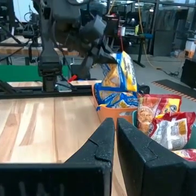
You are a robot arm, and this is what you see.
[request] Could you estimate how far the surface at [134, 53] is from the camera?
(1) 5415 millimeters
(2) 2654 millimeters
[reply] 1
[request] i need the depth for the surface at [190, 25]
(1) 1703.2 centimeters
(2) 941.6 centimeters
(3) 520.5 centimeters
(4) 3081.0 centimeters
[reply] 3
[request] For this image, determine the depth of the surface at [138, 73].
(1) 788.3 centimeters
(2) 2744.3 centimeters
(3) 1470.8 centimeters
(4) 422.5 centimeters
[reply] 4
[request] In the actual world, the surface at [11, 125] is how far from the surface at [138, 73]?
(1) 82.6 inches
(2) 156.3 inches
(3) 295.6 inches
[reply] 2
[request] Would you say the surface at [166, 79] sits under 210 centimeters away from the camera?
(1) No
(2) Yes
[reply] 1
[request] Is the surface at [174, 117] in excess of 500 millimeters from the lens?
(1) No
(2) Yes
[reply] 1
